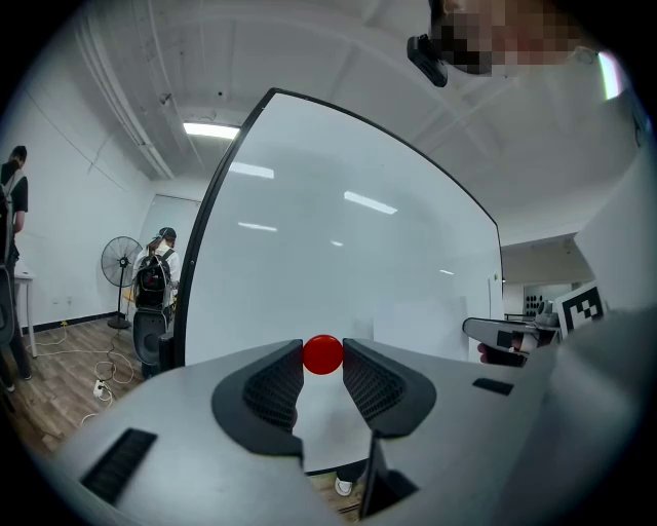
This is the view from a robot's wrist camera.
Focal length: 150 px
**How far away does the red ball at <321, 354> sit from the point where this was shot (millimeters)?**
99 millimetres

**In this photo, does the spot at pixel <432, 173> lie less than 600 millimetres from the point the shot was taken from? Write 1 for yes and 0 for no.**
1

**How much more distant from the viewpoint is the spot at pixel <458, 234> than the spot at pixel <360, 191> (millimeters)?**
104 millimetres

